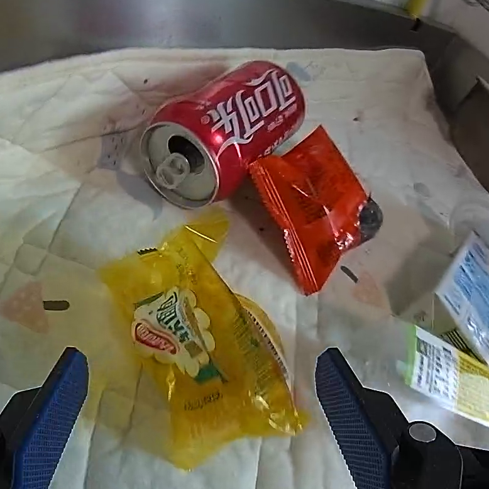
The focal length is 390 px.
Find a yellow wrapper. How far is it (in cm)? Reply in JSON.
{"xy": [207, 347], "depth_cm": 13.2}
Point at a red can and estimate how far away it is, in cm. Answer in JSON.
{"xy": [200, 143], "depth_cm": 19.0}
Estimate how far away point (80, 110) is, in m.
0.207
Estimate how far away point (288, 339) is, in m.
0.210
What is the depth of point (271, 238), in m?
0.246
